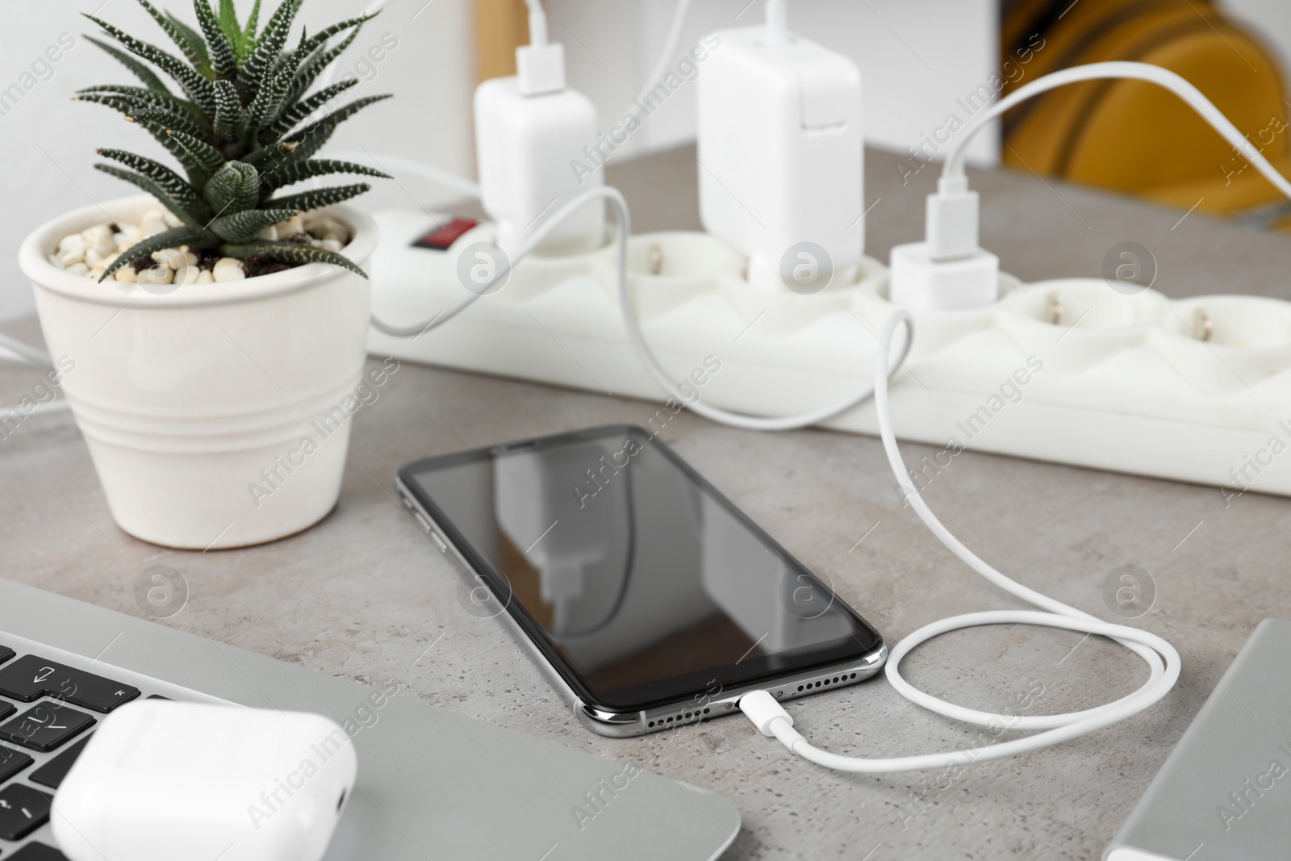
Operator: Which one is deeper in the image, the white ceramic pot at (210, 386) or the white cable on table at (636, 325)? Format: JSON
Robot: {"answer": "white cable on table"}
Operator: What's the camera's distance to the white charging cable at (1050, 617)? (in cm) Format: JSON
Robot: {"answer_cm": 46.6}
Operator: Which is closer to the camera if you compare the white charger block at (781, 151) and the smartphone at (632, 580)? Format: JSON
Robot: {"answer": "smartphone"}
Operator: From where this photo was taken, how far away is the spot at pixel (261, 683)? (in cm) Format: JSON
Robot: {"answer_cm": 44.1}
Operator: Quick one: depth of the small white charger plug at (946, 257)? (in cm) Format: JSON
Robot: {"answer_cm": 56.0}
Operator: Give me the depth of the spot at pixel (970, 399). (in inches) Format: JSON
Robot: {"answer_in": 21.5}
